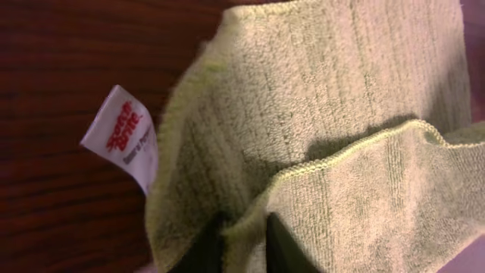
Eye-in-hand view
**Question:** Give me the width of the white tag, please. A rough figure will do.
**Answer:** Around 25mm, I'd say.

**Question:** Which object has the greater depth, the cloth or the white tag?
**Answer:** I think the cloth.

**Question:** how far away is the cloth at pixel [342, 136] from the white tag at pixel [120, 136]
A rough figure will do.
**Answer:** About 112mm, straight-line.

